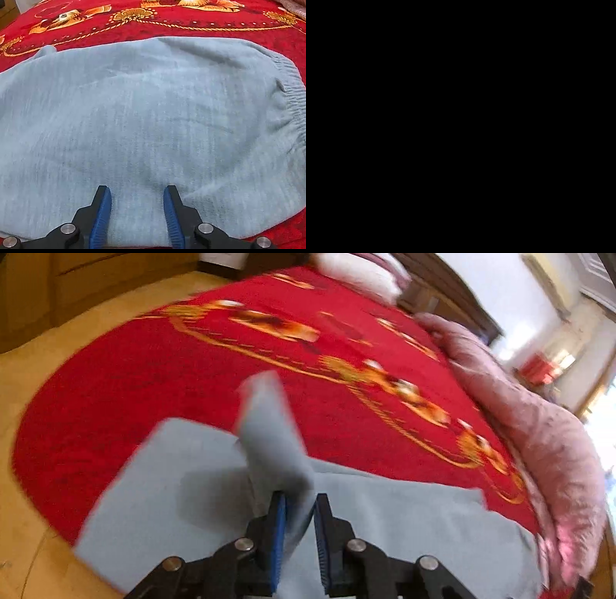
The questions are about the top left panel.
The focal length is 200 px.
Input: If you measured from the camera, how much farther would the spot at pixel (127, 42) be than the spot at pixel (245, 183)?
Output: 65 millimetres
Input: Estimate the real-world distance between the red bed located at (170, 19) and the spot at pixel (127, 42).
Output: 140 millimetres
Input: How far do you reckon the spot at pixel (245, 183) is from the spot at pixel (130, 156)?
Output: 75 millimetres
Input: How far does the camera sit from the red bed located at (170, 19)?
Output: 271 millimetres
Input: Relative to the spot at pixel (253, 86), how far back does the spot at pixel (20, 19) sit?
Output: 447 millimetres
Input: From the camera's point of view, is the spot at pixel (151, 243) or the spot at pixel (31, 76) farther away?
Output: the spot at pixel (31, 76)
